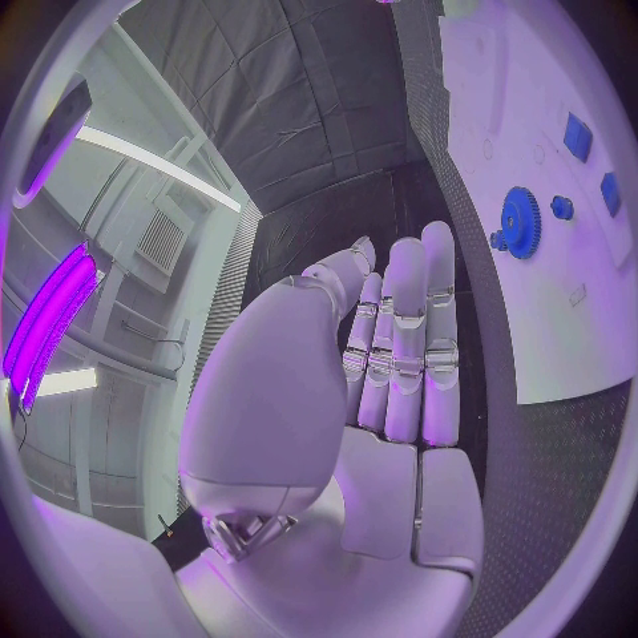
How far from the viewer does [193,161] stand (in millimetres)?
1567

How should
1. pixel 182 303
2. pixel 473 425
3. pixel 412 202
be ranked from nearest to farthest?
pixel 473 425, pixel 412 202, pixel 182 303

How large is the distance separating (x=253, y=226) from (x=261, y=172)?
348 mm

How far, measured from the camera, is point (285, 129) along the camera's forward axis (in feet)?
2.92

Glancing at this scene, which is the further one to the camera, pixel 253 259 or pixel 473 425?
pixel 253 259

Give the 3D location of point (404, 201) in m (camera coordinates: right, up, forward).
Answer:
(0.464, 0.539, 0.867)

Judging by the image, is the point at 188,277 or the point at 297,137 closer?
the point at 297,137

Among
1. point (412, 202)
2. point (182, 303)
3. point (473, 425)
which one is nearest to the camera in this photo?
point (473, 425)

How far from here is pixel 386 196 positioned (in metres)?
0.92

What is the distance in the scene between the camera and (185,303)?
1.49m

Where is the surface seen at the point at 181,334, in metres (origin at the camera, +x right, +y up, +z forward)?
(-1.322, -0.104, 1.377)

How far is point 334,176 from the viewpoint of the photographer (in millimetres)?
1102

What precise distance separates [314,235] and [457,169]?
841mm

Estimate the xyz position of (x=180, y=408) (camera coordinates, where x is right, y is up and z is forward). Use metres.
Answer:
(-1.183, -0.588, 1.147)

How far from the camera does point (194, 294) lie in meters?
1.49

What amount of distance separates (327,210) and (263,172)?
555 millimetres

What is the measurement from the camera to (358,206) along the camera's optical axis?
963 millimetres

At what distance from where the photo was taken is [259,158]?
1024 millimetres

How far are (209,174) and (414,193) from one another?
2.60 meters

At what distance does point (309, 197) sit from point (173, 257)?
4.530ft

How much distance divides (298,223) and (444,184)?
0.92 metres

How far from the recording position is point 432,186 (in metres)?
0.83
